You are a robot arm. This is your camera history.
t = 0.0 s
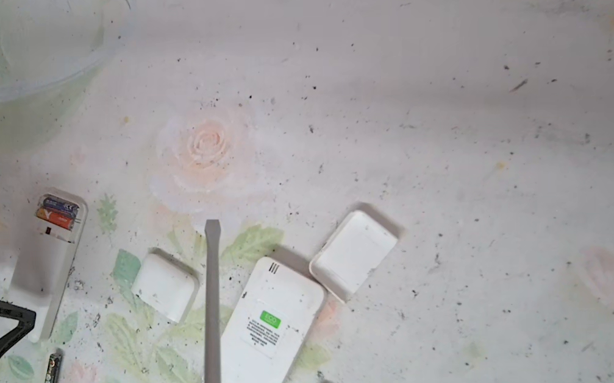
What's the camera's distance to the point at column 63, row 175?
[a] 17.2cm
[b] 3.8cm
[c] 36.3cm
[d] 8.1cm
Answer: c
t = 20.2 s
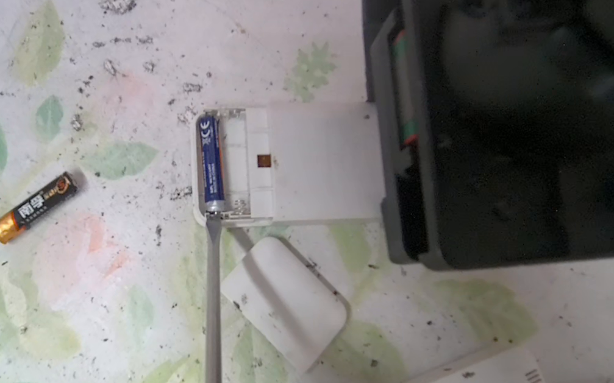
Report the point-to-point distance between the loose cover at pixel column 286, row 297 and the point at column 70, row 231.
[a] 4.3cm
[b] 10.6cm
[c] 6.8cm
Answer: b
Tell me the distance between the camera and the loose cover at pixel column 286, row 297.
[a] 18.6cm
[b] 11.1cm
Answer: a
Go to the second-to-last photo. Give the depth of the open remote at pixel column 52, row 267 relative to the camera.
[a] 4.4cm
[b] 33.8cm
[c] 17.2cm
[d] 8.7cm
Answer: b
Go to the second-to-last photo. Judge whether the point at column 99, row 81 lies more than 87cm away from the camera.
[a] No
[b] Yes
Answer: a
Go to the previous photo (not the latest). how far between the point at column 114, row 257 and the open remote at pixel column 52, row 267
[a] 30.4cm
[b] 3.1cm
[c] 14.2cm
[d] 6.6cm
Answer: d
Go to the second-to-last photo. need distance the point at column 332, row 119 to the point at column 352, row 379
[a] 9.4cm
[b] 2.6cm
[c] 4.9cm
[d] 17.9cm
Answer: d
